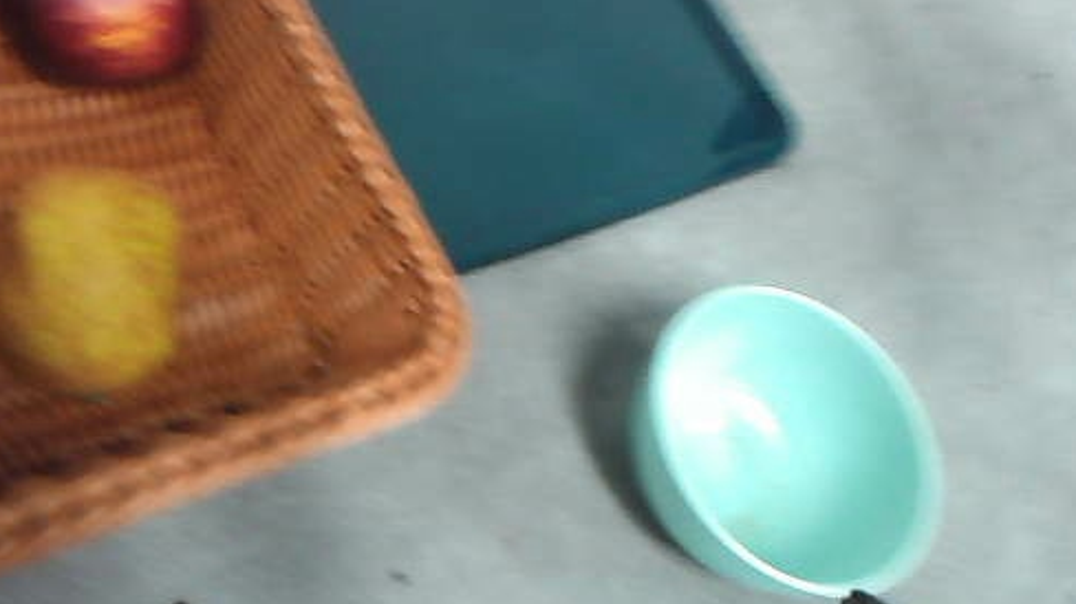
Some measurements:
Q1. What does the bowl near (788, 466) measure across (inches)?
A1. Around 4.8 inches across.

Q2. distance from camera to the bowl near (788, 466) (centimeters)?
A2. It's roughly 42.8 centimeters from the lens.

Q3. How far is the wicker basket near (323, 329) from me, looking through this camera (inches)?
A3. The wicker basket near (323, 329) sits about 14.0 inches away.

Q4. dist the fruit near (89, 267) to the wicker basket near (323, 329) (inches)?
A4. Just about 3.5 inches.

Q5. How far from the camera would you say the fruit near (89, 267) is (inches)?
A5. It's roughly 11.2 inches from the lens.

